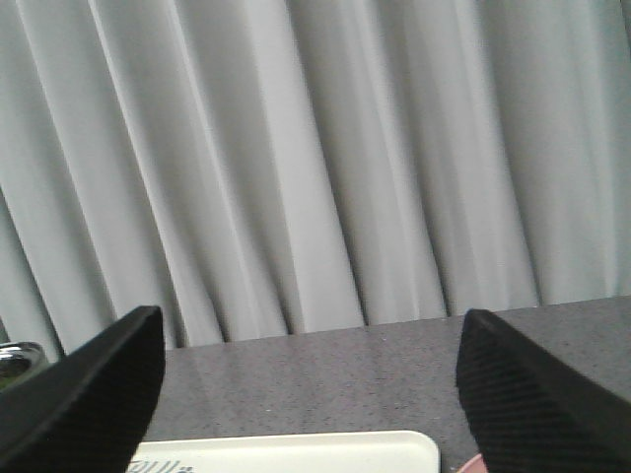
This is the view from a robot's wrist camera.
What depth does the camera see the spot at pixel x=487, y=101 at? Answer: 0.636 m
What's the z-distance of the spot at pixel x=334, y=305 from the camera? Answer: 0.776 m
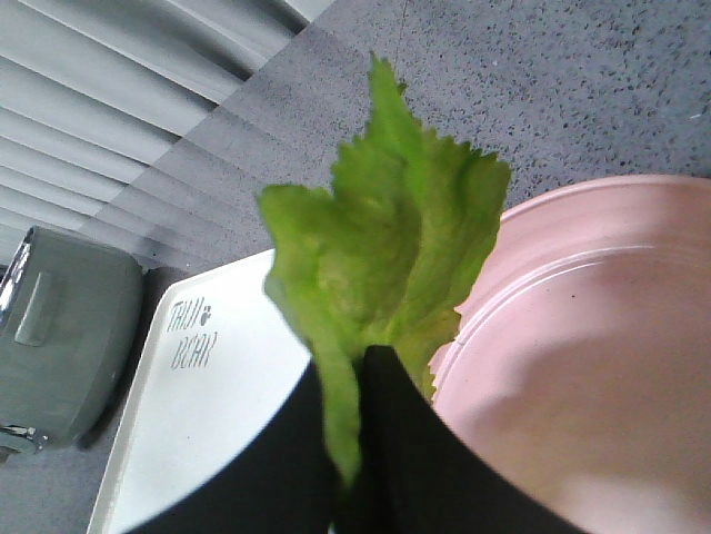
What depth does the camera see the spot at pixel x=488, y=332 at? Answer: 0.228 m
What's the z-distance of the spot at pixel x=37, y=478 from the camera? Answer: 0.758 m
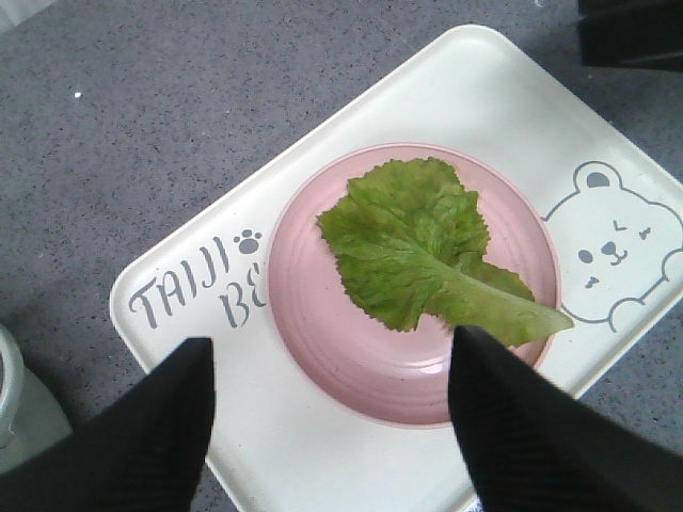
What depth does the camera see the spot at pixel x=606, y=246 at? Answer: 0.380 m
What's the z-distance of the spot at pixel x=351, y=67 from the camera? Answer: 0.448 m
